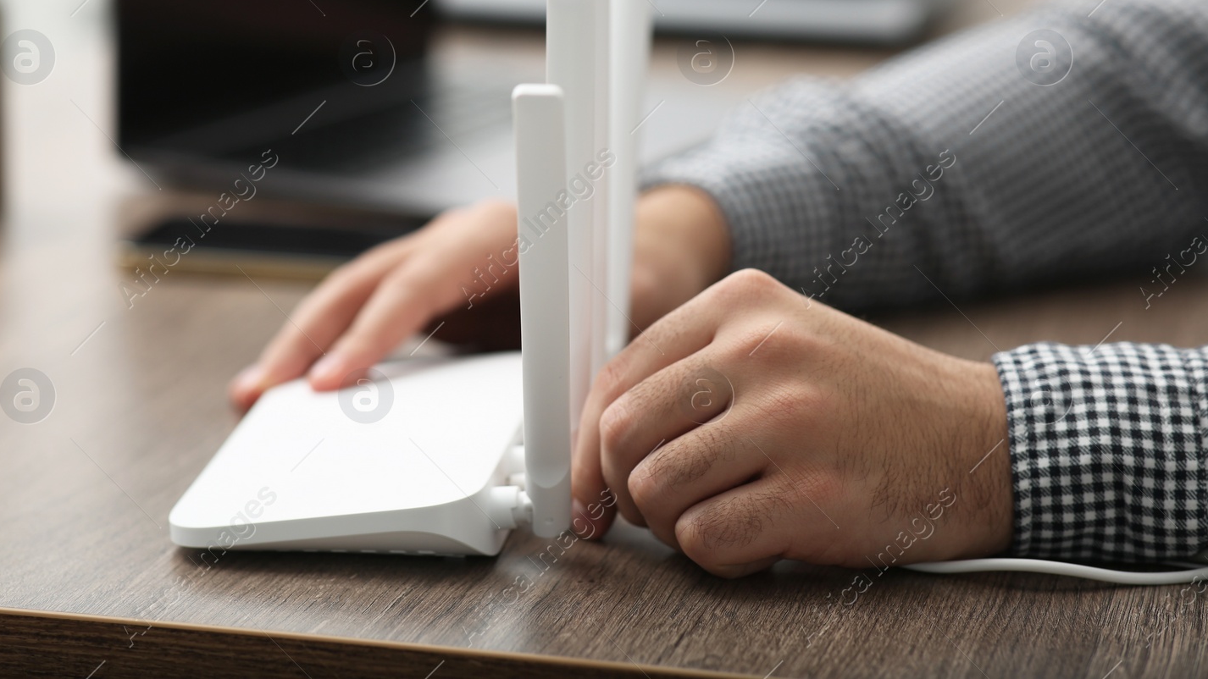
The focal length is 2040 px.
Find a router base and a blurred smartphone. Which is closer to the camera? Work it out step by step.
Router base: at (370, 464), depth ≈ 66.8 cm
Blurred smartphone: at (256, 245), depth ≈ 93.0 cm
Depths: 66.8 < 93.0
Closer to the camera: router base
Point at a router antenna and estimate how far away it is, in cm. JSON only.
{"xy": [546, 285], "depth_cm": 61.0}
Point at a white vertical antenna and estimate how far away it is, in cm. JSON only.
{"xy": [601, 147], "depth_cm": 66.6}
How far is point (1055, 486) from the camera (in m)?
0.647
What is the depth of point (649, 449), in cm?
64.2
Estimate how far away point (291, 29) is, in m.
1.069
